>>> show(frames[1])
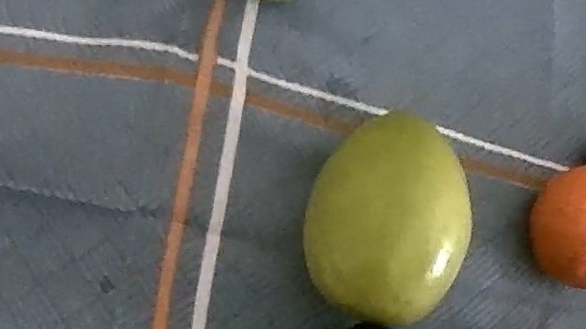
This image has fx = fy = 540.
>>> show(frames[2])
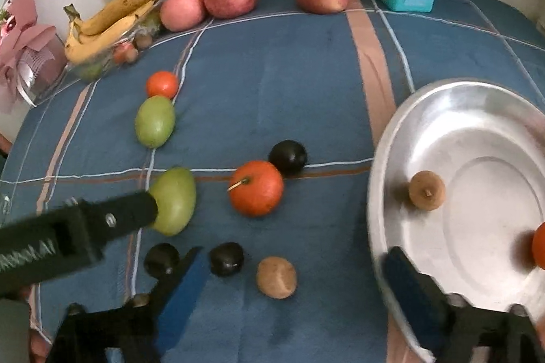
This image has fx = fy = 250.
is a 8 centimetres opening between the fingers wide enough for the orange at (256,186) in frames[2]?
yes
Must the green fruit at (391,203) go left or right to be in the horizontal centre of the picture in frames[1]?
left
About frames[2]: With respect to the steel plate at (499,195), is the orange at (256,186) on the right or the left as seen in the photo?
left
